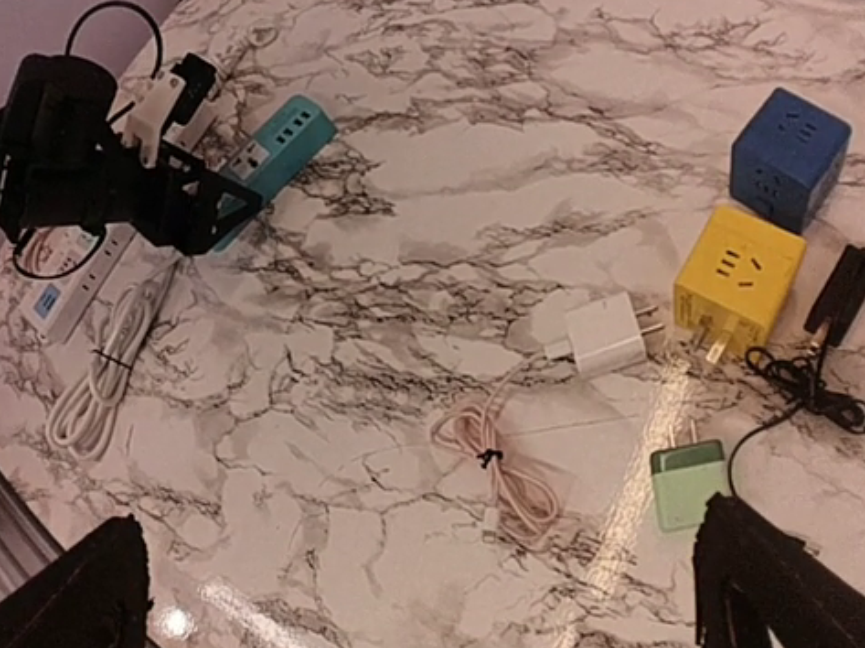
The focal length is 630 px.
If a loop walks image rows from top to bottom, which of the green charger or the black adapter does it hit last?
A) the green charger B) the black adapter

A)

Rotating the picture 90 degrees counterclockwise, which would sit farther left, the green charger or the yellow cube at (739, 271)?
A) the green charger B) the yellow cube

B)

With y measured downward from the top of the image, whose center has the lower y number, the black adapter or the blue cube at (790, 158)?
A) the blue cube B) the black adapter

A)

